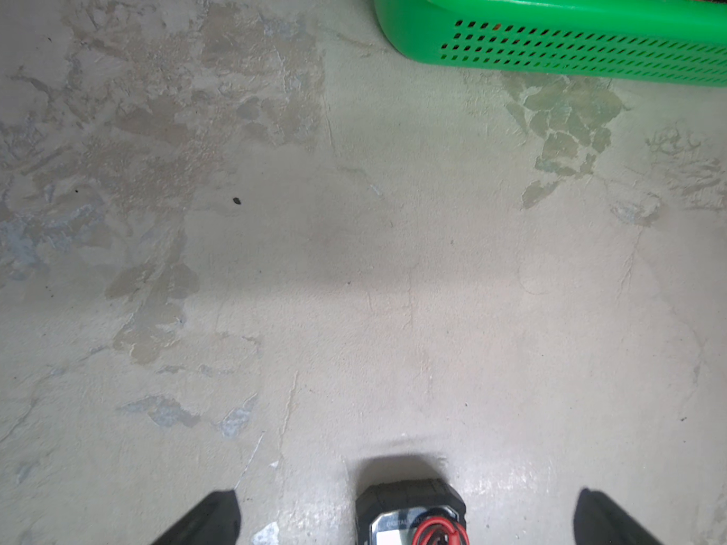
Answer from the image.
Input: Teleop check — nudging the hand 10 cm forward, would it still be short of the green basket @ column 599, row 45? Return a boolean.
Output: true
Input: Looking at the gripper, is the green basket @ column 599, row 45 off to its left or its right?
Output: Right, judging by the image.
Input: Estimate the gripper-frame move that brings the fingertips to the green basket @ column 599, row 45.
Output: It's 11.2 cm to the right, 12.4 cm up and 19.2 cm forward.
